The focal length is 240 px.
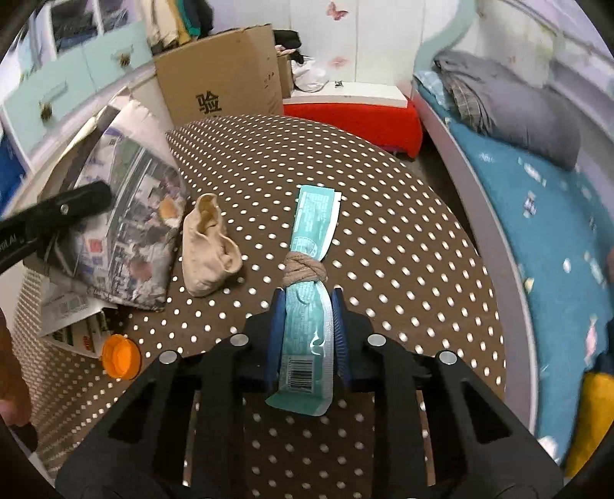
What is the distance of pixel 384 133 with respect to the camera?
1200 mm

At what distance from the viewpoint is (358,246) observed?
0.496 ft

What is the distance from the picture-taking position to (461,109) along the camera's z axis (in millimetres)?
762

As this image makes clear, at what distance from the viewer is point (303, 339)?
0.322 ft

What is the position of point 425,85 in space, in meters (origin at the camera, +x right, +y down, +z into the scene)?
(0.698, -0.900, 1.072)

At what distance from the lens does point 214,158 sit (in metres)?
0.231

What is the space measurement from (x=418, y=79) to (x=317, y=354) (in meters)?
1.606

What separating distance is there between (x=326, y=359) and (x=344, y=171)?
15.4cm

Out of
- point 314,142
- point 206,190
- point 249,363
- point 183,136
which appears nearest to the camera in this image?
point 249,363

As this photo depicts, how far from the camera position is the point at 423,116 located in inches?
44.77

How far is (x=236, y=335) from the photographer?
0.078 metres

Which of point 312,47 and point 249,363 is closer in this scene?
point 249,363

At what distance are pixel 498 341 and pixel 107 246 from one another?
24.6 centimetres

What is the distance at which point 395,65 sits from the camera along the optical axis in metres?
1.137

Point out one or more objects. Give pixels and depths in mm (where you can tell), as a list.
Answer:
- desk [403,215]: 165 mm
- tan stocking [305,271]: 120 mm
- teal wrapper [313,246]: 137 mm
- orange cap [121,357]
- beige sock [207,246]: 124 mm

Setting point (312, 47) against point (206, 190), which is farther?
point (312, 47)

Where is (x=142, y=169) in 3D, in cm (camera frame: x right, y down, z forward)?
(-11.5, -4.6, 13.0)
